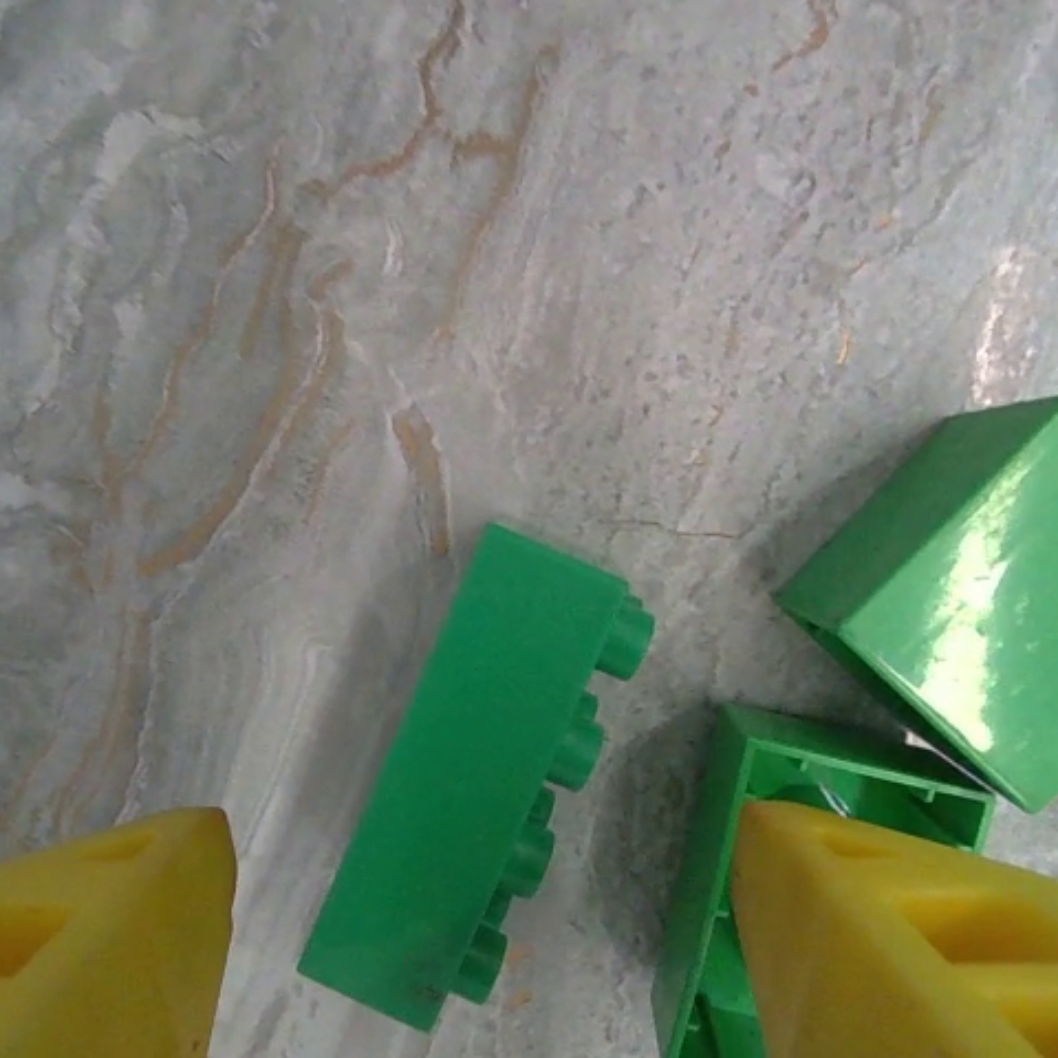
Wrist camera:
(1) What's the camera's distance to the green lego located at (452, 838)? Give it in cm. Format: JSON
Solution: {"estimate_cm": 11.6}
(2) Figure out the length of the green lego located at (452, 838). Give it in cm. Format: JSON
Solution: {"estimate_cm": 6.8}
